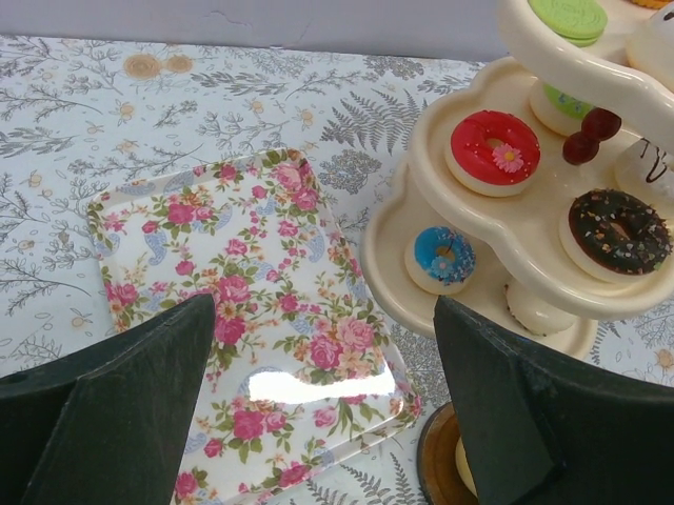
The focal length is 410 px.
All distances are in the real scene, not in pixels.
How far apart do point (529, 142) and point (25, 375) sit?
1.016ft

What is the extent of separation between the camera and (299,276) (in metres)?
0.390

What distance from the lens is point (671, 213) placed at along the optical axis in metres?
0.296

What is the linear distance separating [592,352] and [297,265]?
310 mm

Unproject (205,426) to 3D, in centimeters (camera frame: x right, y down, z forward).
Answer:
(-9.7, 13.4, 32.4)

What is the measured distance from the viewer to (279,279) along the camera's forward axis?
0.385 meters

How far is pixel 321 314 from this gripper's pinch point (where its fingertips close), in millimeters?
232

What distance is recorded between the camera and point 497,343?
0.319 ft

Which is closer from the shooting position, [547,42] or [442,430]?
[547,42]

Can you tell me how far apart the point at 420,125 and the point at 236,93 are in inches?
9.95

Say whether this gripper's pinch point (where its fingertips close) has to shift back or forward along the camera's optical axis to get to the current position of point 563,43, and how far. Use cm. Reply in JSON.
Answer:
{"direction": "forward", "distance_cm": 4.6}

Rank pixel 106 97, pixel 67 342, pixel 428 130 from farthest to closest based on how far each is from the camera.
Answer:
pixel 106 97
pixel 67 342
pixel 428 130

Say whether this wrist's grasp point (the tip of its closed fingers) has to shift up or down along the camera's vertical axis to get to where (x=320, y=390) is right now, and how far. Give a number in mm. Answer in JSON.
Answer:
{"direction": "down", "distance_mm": 96}

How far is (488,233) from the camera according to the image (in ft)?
0.923

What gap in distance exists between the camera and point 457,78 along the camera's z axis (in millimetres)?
550

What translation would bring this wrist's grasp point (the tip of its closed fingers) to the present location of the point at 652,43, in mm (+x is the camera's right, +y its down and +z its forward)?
(152, -117, 41)

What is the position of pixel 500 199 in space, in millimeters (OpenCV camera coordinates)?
(125, -42, 300)

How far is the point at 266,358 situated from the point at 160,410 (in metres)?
0.256

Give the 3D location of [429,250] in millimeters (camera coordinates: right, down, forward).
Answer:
(95, -5, 393)

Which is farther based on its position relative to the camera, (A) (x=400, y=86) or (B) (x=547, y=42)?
(A) (x=400, y=86)

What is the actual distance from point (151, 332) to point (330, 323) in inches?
11.07

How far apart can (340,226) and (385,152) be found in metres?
0.116

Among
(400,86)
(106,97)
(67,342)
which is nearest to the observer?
(67,342)

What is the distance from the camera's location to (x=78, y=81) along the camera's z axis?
1.452 ft

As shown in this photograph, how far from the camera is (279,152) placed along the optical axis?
434 millimetres

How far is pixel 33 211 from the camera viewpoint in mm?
375
